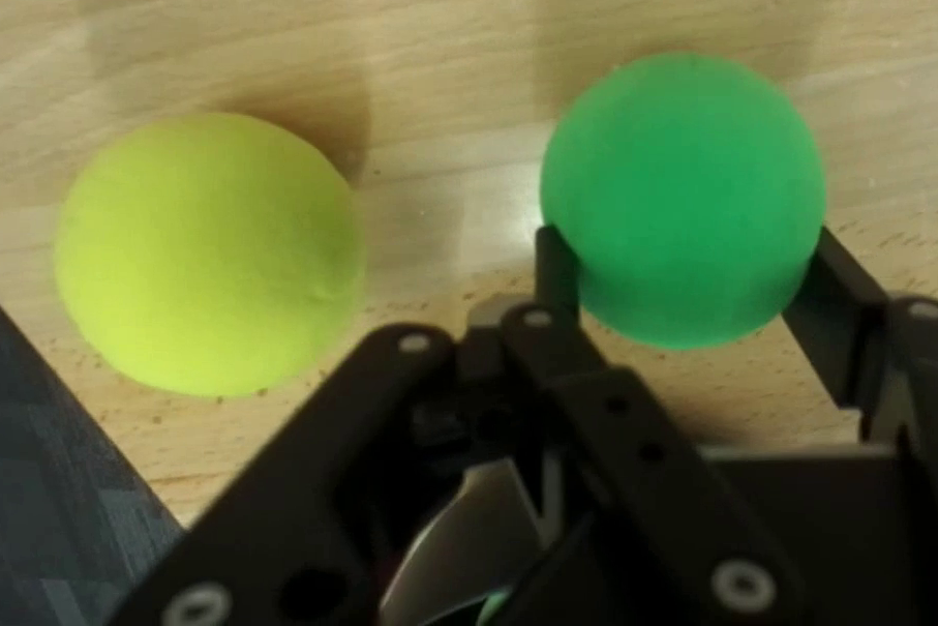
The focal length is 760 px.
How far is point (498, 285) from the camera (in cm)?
20.7
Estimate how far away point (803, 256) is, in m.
0.144
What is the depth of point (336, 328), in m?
0.171
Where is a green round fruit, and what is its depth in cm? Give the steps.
Position in the image: (683, 182)
Edges: (575, 253), (814, 139)
Apparent span = √((814 − 575)² + (253 − 139)²) = 265 px
Actual span ≈ 5.0 cm
Depth = focal length × actual span / apparent span = 760 × 5.0 / 265 = 14.3 cm
